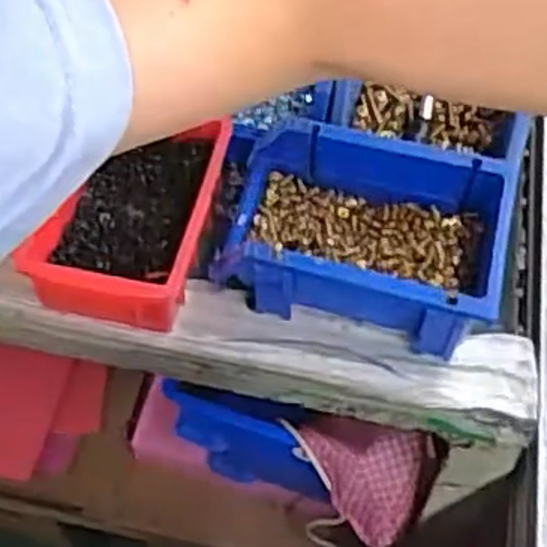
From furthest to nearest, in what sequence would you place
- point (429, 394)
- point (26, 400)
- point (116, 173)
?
point (26, 400)
point (116, 173)
point (429, 394)

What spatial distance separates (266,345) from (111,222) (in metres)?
0.13

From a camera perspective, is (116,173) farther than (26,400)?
No

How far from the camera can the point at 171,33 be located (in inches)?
9.38

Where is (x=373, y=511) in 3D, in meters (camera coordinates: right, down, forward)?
(0.073, 0.172, 0.668)

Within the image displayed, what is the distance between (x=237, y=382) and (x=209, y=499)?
34.0cm

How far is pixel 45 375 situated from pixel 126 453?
12.4 cm

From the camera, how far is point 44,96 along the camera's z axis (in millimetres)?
218

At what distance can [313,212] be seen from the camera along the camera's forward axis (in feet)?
1.81

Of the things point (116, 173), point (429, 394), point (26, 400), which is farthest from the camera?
point (26, 400)

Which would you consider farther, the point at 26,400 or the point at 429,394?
the point at 26,400

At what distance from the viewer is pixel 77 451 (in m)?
0.87

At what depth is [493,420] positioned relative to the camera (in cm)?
50.5

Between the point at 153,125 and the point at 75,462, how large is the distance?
654 mm

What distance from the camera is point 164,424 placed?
2.844 ft

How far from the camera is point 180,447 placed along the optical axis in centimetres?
85.9

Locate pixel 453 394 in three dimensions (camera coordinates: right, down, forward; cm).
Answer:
(10.1, 6.7, 51.1)

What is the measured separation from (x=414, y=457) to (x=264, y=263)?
0.792 feet

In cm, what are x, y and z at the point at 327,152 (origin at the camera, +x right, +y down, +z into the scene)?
(3.3, -7.5, 52.8)

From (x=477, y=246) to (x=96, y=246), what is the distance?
0.23 m

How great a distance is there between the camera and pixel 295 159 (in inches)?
21.47

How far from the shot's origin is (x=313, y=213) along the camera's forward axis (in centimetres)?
55.2

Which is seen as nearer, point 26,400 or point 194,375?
point 194,375
